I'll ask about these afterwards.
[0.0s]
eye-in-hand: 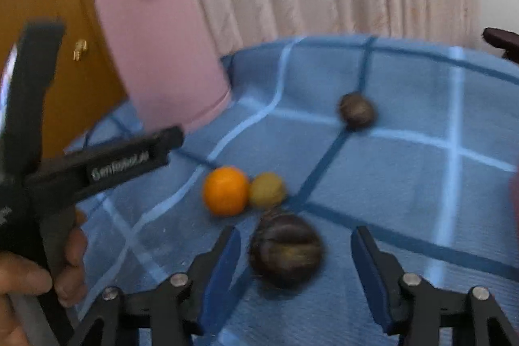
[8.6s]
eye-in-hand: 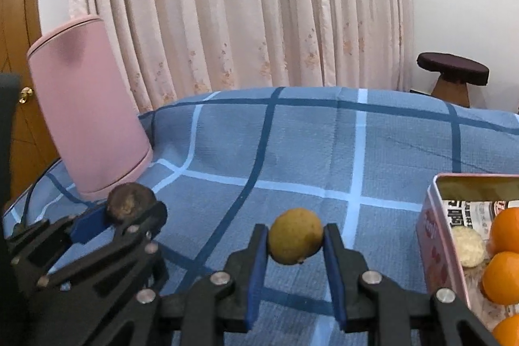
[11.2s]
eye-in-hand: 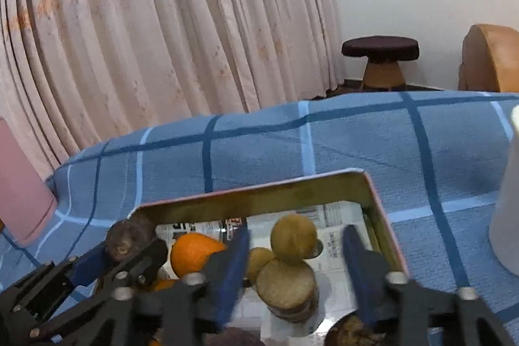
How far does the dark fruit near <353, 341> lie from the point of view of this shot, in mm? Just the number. 93
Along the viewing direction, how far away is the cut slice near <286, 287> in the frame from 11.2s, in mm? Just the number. 124
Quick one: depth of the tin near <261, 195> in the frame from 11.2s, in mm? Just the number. 186
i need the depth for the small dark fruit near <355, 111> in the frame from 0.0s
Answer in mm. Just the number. 216
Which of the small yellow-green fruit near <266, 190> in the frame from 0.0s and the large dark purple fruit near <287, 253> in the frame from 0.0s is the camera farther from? small yellow-green fruit
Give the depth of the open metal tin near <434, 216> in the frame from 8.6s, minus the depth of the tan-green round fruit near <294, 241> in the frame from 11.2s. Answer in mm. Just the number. 36
